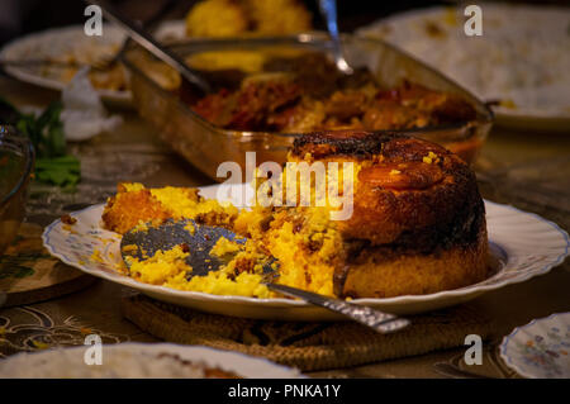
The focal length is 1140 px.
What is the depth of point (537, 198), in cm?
84.5
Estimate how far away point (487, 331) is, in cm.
58.3
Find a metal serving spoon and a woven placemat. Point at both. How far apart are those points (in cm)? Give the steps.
Metal serving spoon: at (212, 264), depth ≈ 60.1 cm
Woven placemat: at (307, 336), depth ≈ 57.0 cm
Gap in the image plane ≈ 6.0 cm
Depth gap = 60.1 − 57.0 = 3.1 cm
Total distance = √(gap in the image plane² + depth gap²) = √(6.0² + 3.1²) = 6.8 cm
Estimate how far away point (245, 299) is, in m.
0.546
